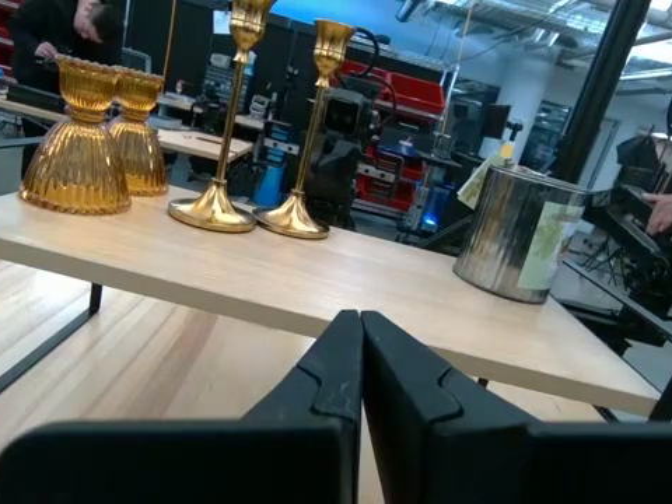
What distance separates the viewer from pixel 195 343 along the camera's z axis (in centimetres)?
44.5

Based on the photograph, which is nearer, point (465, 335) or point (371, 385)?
point (371, 385)

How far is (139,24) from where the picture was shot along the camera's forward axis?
14.888ft

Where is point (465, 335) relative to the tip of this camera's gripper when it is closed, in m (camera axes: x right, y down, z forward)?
(0.068, 0.028, 0.154)

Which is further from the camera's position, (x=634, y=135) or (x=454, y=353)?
(x=634, y=135)

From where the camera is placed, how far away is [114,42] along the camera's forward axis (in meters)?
2.679

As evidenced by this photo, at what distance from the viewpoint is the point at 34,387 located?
1.085 feet

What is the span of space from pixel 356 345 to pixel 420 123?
490.3 cm

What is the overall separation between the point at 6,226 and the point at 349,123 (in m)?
0.415

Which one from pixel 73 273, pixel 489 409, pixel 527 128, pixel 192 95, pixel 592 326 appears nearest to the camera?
pixel 489 409

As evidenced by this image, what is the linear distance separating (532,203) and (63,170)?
1.040 feet

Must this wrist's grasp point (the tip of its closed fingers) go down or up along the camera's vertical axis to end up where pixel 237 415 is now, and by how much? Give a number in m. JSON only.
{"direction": "down", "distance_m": 0.112}

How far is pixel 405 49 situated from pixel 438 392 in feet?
16.547

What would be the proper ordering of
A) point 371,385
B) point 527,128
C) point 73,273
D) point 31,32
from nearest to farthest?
point 371,385 < point 73,273 < point 31,32 < point 527,128

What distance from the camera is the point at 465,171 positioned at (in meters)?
4.211

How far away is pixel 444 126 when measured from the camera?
15.132ft

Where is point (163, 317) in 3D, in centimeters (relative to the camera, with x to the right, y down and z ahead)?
(-18.4, 6.9, 47.5)

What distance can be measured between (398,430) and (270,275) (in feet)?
0.675

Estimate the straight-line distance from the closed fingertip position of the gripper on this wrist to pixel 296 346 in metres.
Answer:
0.392

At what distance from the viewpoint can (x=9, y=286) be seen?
452mm

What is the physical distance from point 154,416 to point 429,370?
0.323 metres

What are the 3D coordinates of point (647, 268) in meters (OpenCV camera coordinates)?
(0.549, 0.029, 0.812)

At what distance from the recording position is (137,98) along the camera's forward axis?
350 mm

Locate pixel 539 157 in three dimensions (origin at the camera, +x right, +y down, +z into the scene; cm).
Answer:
(188.4, -87.5, 426.0)

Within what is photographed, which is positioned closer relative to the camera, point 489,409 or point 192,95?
point 489,409

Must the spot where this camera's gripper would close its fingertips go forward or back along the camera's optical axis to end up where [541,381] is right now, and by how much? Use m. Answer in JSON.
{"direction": "forward", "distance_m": 0.133}

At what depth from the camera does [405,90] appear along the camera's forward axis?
4659 millimetres
